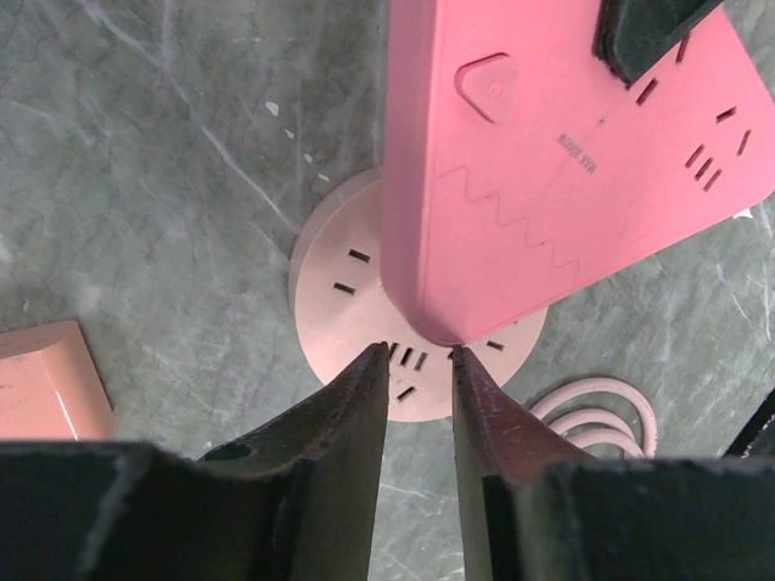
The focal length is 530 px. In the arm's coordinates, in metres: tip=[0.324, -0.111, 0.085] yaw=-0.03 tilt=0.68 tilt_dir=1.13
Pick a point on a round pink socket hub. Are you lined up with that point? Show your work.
Round pink socket hub: pixel (344, 310)
Going straight down, the gripper lands at: (385, 306)
Error right in the image ≈ -0.015 m
Error up in the image ≈ 0.001 m
Image right, in the arm's axes = (cos(yaw), sin(yaw)) = (cos(-0.03), sin(-0.03)) = (1.000, -0.030)
Image up, in the arm's axes = (-sin(yaw), cos(yaw)) = (0.030, 1.000)
Move = error right * image right + error up * image up = -0.015 * (1.000, -0.030) + 0.001 * (0.030, 1.000) = (-0.015, 0.001) m
New position = tip + move = (0.324, -0.111) + (-0.015, 0.001) = (0.309, -0.110) m
Distance to move = sqrt((-0.015)^2 + 0.001^2) = 0.015 m
Lined up (within 0.02 m)? 0.015 < 0.02, so yes
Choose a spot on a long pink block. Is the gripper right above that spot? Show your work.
Long pink block: pixel (559, 170)
Going straight down, the gripper lands at: (385, 306)
Error right in the image ≈ 0.033 m
Error up in the image ≈ 0.052 m
Image right, in the arm's axes = (cos(yaw), sin(yaw)) = (cos(-0.03), sin(-0.03)) = (1.000, -0.030)
Image up, in the arm's axes = (-sin(yaw), cos(yaw)) = (0.030, 1.000)
Move = error right * image right + error up * image up = 0.033 * (1.000, -0.030) + 0.052 * (0.030, 1.000) = (0.035, 0.051) m
New position = tip + move = (0.324, -0.111) + (0.035, 0.051) = (0.359, -0.060) m
Distance to move = sqrt(0.035^2 + 0.051^2) = 0.062 m
Lined up (within 0.02 m)? 0.062 >= 0.02, so no
